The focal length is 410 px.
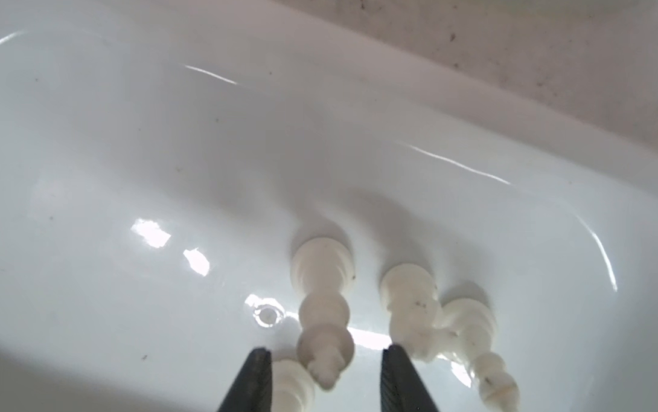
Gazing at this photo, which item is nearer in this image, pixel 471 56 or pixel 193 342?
pixel 471 56

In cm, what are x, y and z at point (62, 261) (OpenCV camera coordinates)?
(-8.4, 1.5, 13.2)

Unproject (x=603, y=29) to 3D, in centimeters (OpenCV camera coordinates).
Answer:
(8.2, -5.0, 11.6)

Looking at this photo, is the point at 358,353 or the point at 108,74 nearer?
the point at 108,74

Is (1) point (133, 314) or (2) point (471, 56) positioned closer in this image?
(2) point (471, 56)

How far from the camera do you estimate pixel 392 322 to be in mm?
130

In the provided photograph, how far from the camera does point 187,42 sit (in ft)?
0.365

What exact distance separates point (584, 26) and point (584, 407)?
117 mm

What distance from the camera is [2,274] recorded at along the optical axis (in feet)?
0.435

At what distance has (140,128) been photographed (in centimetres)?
11.9

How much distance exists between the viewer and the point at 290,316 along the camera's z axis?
0.457 ft

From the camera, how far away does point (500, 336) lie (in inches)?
5.61

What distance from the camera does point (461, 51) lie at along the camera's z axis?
0.385ft

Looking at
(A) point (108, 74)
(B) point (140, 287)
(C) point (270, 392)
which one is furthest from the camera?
(B) point (140, 287)

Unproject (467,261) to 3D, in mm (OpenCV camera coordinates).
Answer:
(44, 15, 134)

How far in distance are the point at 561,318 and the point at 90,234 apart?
0.153 metres

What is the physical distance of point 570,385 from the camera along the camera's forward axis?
0.484 ft

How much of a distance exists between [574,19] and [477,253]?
0.073 meters

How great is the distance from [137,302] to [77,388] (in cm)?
3.7

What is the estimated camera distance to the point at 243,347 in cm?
14.2

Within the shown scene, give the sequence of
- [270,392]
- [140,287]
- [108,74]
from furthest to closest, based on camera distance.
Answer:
[140,287]
[108,74]
[270,392]

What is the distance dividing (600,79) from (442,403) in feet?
0.367
